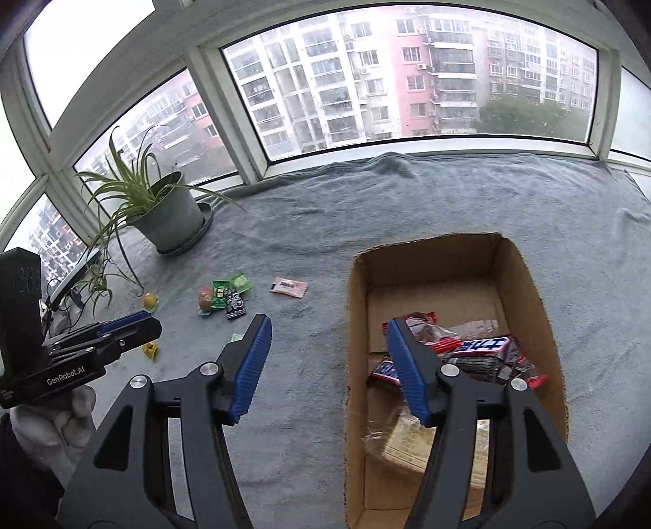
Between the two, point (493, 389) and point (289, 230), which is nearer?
point (493, 389)

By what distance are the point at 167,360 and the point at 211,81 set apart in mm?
472

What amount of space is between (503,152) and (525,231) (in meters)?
0.23

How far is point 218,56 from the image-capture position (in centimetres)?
31.6

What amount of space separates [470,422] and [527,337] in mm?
195

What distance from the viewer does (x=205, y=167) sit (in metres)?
0.53

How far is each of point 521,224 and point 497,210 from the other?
1.71 inches

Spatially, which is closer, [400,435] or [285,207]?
[400,435]

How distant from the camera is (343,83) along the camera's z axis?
1.256 feet

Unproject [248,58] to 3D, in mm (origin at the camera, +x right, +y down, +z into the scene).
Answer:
(-146, -369, 340)

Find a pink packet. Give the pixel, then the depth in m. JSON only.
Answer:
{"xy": [288, 287], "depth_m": 0.319}

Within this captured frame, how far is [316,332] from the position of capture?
271 millimetres

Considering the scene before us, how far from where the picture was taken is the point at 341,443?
18.6 cm

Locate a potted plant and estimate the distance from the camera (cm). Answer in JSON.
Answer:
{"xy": [167, 216], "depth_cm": 38.4}

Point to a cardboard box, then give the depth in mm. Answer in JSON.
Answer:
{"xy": [529, 281], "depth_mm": 175}

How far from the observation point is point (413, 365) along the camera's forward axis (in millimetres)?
79

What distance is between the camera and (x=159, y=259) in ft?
1.49

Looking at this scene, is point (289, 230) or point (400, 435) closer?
point (400, 435)

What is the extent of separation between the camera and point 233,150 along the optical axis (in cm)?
43.6

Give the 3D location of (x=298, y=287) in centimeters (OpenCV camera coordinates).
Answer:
(-3.6, 3.8, 31.6)
